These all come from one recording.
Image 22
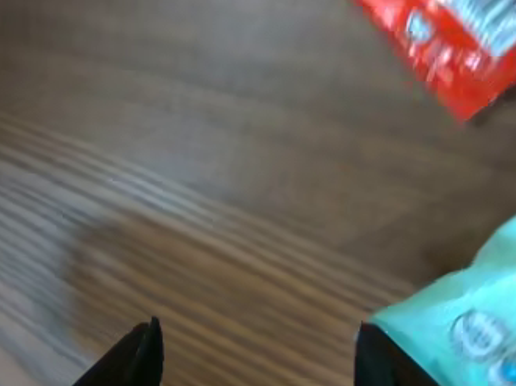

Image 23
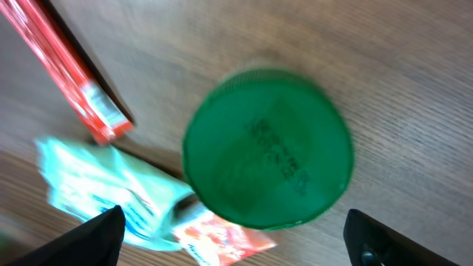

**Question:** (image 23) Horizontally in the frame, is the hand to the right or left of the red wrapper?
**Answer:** right

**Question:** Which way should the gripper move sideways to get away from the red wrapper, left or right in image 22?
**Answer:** left

